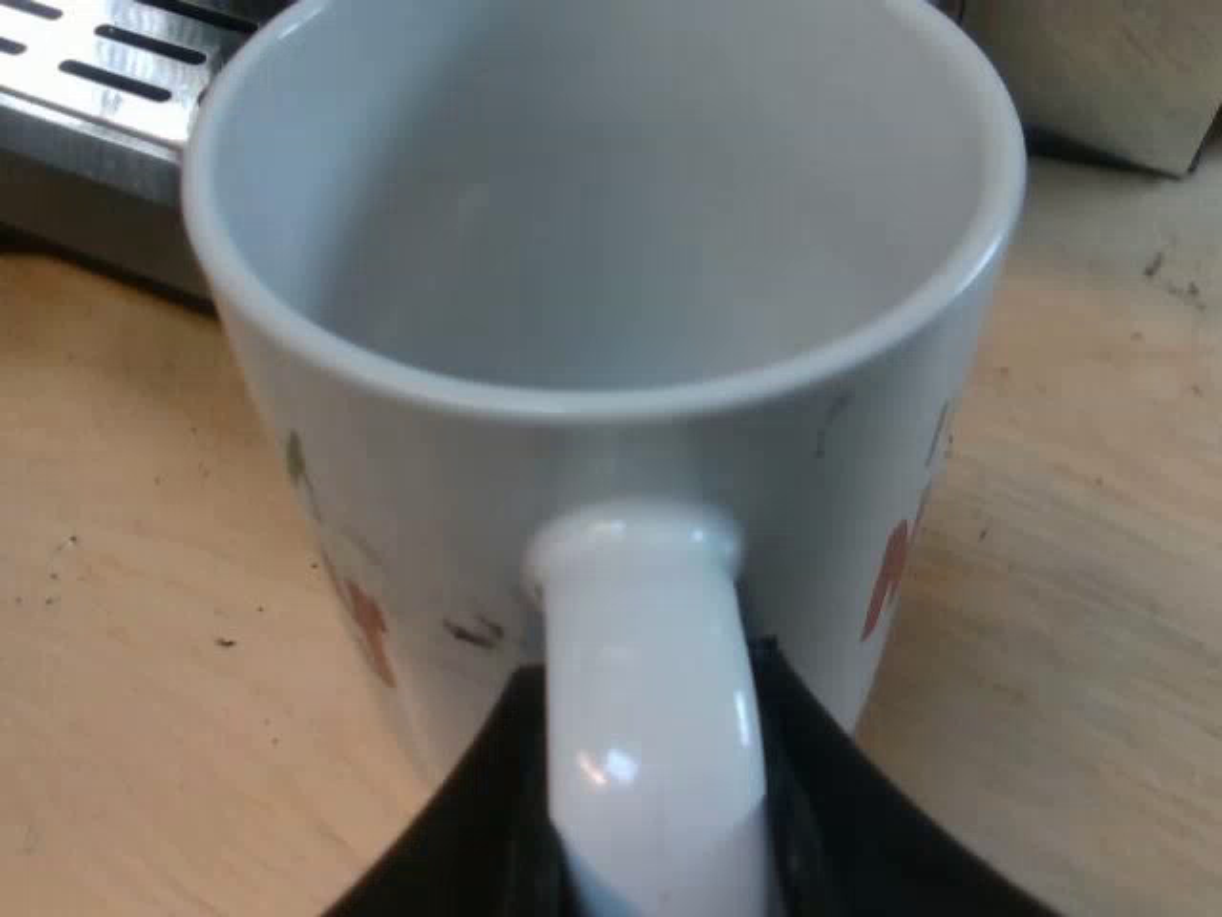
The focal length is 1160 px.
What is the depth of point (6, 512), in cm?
31.8
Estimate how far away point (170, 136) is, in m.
0.315
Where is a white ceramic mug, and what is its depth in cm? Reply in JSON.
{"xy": [600, 291], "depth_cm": 18.0}
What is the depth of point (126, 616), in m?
0.300
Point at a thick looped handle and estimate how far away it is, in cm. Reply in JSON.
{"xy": [655, 755], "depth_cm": 8.5}
